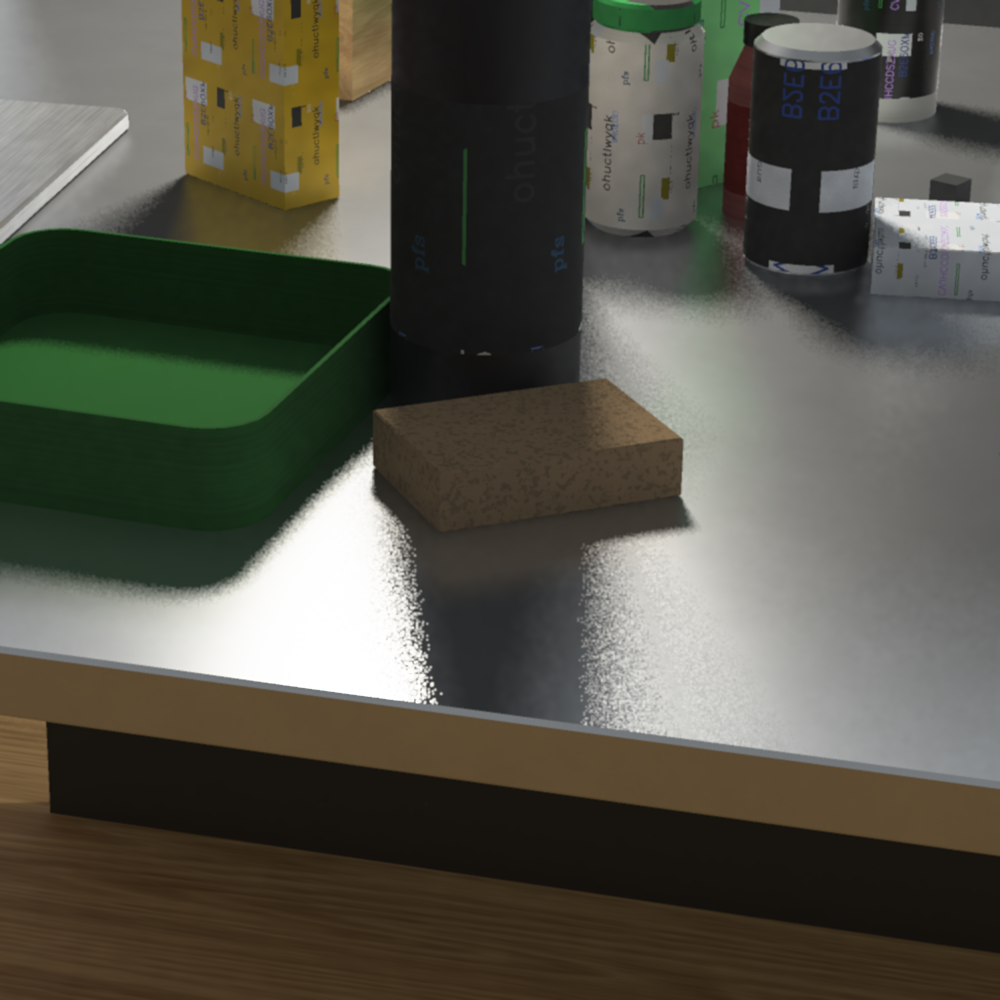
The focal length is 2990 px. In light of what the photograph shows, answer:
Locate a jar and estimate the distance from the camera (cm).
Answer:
(644, 116), 158.9 cm

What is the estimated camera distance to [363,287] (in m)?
1.432

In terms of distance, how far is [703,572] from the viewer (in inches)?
48.12

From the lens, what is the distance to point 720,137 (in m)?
1.702

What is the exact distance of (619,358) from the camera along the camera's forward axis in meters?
1.449

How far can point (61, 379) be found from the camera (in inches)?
55.14

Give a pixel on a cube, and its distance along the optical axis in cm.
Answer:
[950,188], 166.6 cm

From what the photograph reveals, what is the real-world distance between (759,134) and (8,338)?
0.399m

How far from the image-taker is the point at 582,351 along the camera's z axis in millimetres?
1457

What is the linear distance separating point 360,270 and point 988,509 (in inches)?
13.02

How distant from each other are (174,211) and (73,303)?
179 mm

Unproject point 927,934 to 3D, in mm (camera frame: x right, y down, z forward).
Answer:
(334, 340, 2343)

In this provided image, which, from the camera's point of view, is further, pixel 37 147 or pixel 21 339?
pixel 37 147

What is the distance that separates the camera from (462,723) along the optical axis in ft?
3.633

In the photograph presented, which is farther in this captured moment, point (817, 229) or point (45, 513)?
point (817, 229)

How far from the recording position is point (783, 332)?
1487 millimetres

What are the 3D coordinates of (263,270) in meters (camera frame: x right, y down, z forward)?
(-0.114, -0.111, 1.445)

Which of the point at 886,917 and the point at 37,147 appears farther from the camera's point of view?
the point at 886,917

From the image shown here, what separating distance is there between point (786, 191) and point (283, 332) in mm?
278
